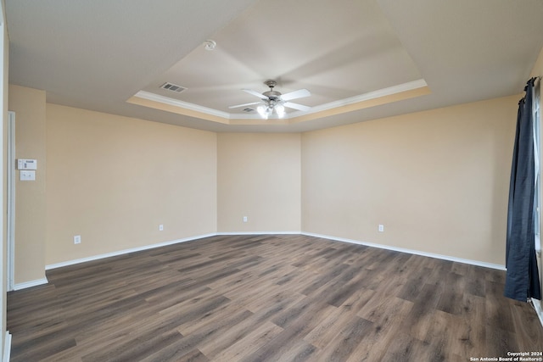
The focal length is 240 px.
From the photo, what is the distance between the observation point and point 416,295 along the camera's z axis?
2.67m

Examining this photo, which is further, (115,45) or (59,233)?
(59,233)

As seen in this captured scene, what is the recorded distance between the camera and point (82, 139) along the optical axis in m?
3.79

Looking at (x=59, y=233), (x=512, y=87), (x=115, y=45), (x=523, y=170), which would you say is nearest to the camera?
(x=115, y=45)

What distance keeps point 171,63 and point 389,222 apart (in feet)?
14.0

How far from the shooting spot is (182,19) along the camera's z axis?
5.62 feet

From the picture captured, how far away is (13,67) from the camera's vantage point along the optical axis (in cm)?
238

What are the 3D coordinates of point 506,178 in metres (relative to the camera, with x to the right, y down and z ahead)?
(3.31, -0.04, 3.35)

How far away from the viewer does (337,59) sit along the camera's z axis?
271 cm

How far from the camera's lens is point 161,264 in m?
3.69

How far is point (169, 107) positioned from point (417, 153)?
4300 millimetres

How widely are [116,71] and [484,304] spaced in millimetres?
4564

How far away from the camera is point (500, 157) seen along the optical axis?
11.1 ft

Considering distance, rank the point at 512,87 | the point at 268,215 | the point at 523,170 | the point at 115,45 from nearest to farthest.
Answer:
the point at 115,45 < the point at 523,170 < the point at 512,87 < the point at 268,215

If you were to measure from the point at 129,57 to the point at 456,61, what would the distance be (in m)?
3.15

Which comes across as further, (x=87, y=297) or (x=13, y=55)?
(x=87, y=297)

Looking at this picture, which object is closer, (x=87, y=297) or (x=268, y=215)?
(x=87, y=297)

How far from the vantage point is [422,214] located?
404 cm

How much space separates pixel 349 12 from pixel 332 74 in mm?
1143

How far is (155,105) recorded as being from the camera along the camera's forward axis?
383 cm

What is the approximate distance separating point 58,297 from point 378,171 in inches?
198

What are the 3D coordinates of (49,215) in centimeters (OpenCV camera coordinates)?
(-325, 51, 348)

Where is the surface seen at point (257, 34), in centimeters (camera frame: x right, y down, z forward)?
(-13, -139, 224)
